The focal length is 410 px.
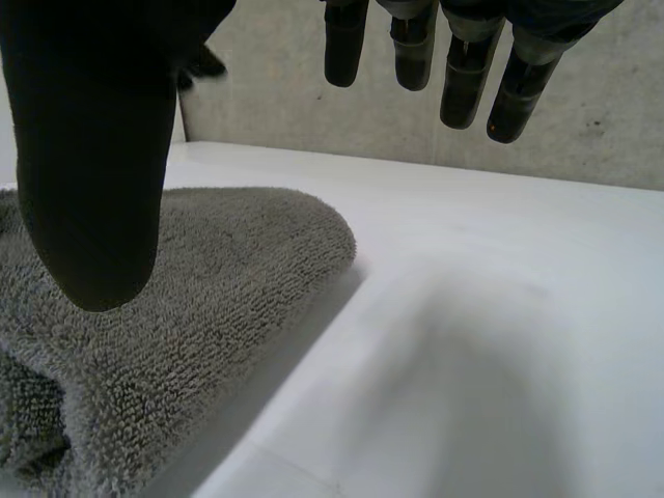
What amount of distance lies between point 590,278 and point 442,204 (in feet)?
0.64

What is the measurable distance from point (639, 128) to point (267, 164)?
536mm

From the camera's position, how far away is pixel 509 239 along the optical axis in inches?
15.22

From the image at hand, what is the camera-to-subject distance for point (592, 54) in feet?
1.62

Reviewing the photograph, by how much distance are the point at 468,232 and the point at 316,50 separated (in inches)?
17.94

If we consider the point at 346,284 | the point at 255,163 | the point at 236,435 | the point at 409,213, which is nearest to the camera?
the point at 236,435

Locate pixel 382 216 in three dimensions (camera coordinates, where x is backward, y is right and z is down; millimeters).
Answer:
(-462, 61, -33)

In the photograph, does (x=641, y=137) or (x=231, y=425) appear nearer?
(x=231, y=425)

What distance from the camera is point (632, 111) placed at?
19.49 inches

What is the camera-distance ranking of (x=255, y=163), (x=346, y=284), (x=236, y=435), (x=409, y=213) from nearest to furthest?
(x=236, y=435) → (x=346, y=284) → (x=409, y=213) → (x=255, y=163)

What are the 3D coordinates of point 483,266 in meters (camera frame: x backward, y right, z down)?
(-0.342, 0.130, 0.017)

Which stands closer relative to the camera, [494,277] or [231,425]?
[231,425]

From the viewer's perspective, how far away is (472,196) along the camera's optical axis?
0.51 metres

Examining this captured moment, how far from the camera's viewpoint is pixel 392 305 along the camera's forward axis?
29.3 centimetres

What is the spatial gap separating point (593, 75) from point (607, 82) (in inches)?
0.71

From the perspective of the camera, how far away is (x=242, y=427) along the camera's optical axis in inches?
8.09

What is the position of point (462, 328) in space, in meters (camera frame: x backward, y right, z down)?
(-0.272, 0.089, 0.055)

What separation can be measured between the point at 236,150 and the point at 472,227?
54.8 cm

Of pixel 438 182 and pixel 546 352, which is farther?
pixel 438 182

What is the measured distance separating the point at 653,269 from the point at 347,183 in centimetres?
36.9

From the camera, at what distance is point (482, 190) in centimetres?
53.3

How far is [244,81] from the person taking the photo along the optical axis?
2.592 feet

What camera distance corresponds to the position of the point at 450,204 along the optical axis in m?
0.49
